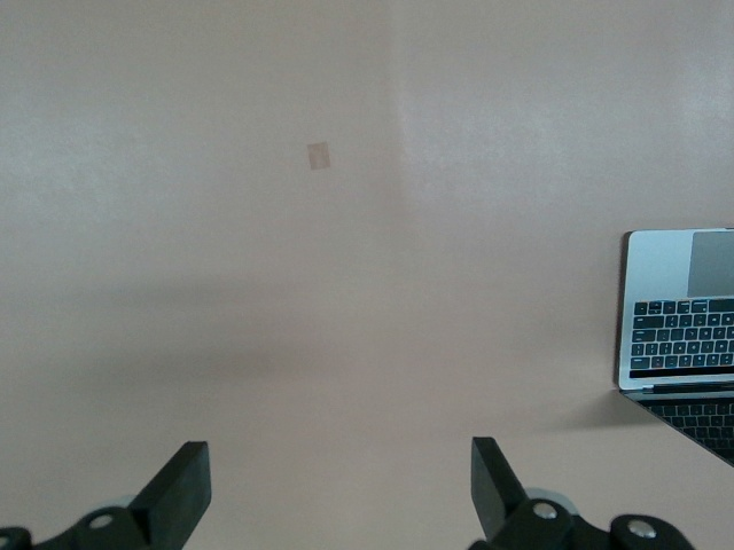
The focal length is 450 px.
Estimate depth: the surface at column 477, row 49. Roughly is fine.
Approximately 51 cm
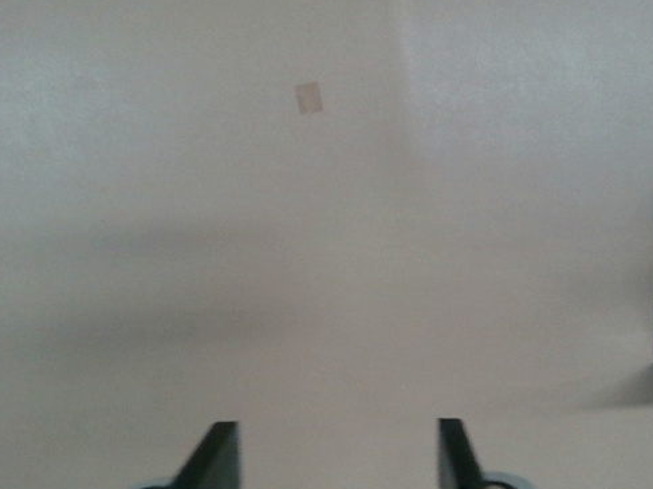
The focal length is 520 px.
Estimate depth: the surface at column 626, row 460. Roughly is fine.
Approximately 59 cm
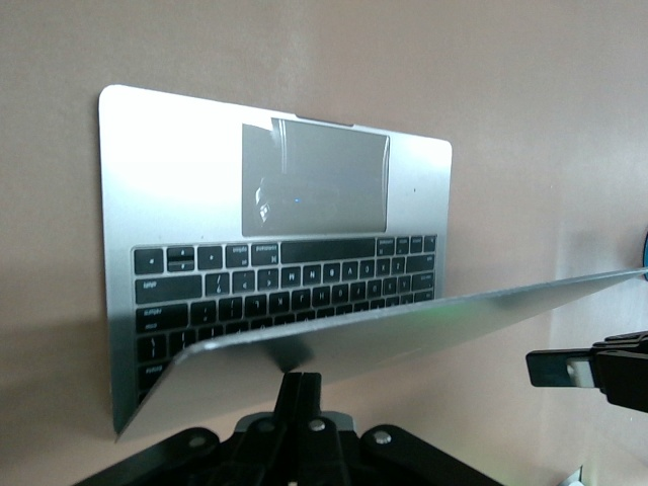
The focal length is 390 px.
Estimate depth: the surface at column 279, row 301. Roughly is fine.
Approximately 29 cm
